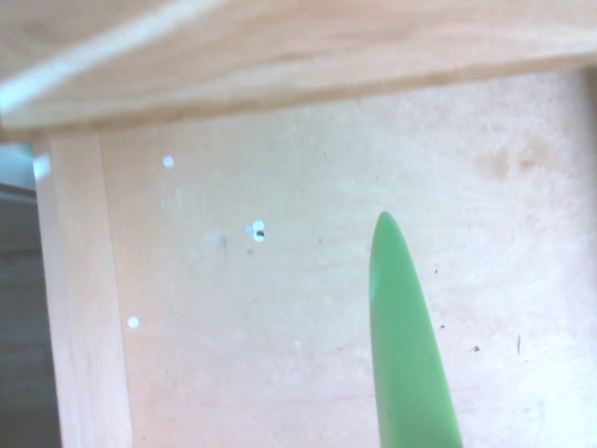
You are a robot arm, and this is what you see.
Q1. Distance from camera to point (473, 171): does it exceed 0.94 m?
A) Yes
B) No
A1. B

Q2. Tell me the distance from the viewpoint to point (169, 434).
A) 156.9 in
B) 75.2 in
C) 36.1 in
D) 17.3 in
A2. D

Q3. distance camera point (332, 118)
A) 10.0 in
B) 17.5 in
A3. B

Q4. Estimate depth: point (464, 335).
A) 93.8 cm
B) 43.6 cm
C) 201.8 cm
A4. B

